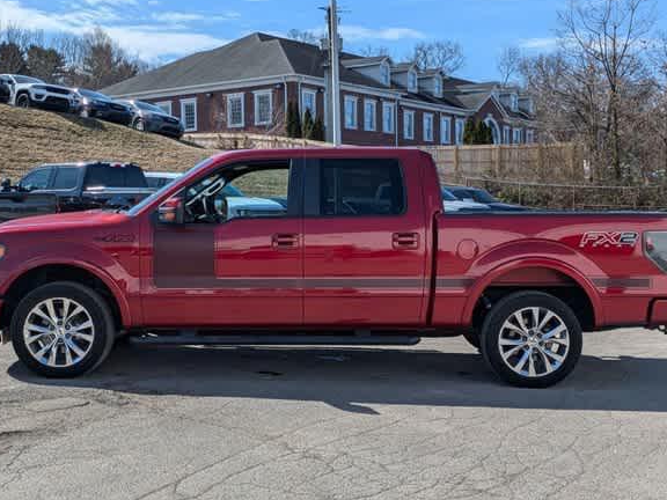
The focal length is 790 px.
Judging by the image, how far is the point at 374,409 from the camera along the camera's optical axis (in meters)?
5.90

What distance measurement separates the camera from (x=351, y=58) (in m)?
55.1

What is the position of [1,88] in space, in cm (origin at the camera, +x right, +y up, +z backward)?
(-1362, 663, -3202)

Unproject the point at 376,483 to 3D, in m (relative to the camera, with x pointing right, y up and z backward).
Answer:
(0.24, -1.31, -4.43)

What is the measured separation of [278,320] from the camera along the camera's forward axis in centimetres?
658

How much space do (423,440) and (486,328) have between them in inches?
65.2

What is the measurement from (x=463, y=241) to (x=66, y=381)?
3.50 m

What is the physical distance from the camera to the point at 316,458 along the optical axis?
4.80 meters

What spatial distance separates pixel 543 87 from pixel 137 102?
18336mm

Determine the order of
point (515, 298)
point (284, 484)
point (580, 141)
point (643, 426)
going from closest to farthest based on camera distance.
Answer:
point (284, 484) → point (643, 426) → point (515, 298) → point (580, 141)

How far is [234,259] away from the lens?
21.3 ft

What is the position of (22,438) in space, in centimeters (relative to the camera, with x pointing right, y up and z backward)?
(-203, -123, -511)

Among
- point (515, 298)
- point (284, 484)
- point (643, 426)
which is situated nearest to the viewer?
point (284, 484)

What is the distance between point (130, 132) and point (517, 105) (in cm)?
4808

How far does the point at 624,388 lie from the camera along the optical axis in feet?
21.9

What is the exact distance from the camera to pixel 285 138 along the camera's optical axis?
36.8 m

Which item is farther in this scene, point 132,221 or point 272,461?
point 132,221

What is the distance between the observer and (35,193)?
506 inches

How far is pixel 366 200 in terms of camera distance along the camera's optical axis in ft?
21.7

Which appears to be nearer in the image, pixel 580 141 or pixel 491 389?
pixel 491 389

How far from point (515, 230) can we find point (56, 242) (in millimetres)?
3813

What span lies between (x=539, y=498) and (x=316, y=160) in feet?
11.4

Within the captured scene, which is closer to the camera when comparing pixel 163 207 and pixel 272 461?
pixel 272 461
